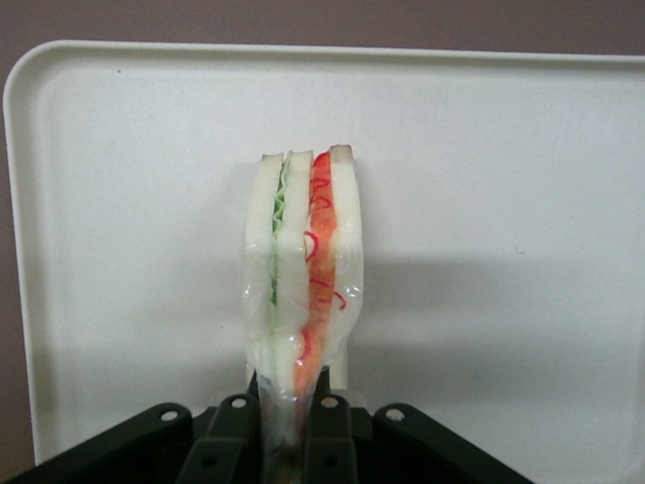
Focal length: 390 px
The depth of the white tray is 23 cm.
